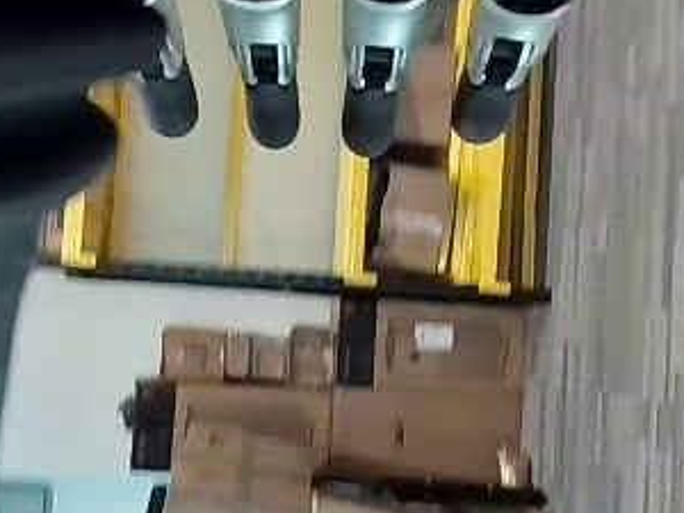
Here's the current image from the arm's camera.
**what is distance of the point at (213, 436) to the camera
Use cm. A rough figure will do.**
177 cm

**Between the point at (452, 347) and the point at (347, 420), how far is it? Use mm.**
345 mm

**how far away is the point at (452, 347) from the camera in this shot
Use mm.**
1965 mm

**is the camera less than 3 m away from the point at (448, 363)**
yes

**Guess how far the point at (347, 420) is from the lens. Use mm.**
1909 mm

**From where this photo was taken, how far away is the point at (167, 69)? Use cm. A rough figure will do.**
16 cm

